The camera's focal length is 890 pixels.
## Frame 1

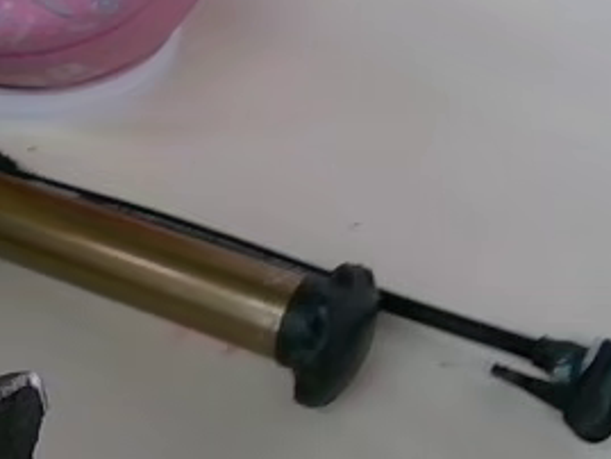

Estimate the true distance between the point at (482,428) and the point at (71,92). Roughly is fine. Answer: My estimate is 207 millimeters.
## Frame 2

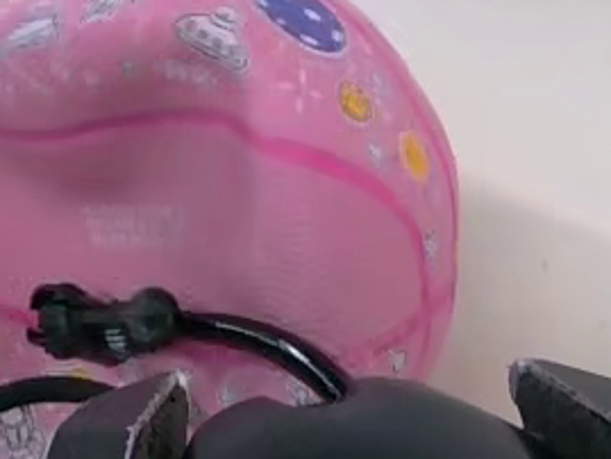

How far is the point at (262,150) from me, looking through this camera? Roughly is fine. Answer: 197 millimeters, roughly.
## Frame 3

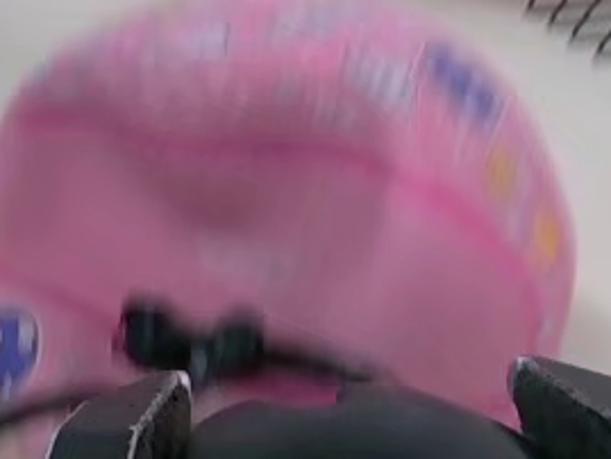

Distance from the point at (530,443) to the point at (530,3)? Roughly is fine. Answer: Around 656 millimeters.
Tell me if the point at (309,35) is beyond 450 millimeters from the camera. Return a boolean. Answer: False
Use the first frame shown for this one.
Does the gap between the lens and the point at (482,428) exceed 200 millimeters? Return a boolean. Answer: True
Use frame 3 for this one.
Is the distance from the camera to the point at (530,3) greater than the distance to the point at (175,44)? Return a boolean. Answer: True
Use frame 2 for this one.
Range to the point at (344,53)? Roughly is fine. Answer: Roughly 212 millimeters.
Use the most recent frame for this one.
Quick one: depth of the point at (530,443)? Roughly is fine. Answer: Depth: 81 millimeters.
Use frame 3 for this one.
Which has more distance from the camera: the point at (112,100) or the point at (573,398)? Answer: That would be the point at (112,100).
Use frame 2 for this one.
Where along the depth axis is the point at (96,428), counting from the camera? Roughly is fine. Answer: The camera is 74 millimeters from the point at (96,428).
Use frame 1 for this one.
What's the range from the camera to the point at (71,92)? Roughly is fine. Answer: Around 359 millimeters.
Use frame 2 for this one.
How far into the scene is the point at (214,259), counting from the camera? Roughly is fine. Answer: The point at (214,259) sits about 201 millimeters away.
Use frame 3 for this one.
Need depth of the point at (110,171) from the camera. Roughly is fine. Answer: Approximately 228 millimeters.
